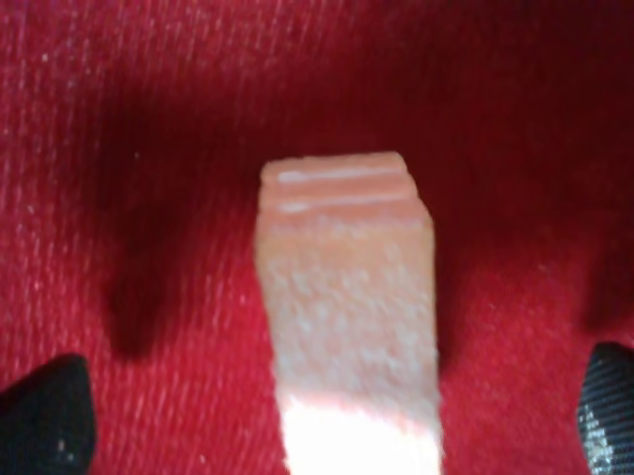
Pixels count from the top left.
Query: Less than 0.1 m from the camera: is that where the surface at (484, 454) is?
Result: no
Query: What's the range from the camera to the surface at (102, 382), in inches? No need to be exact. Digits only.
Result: 6
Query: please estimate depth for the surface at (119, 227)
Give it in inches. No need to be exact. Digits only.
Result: 5
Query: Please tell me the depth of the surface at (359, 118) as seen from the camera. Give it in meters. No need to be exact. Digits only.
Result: 0.12
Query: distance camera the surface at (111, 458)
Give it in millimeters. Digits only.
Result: 155
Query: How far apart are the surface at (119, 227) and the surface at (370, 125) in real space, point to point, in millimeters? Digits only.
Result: 56
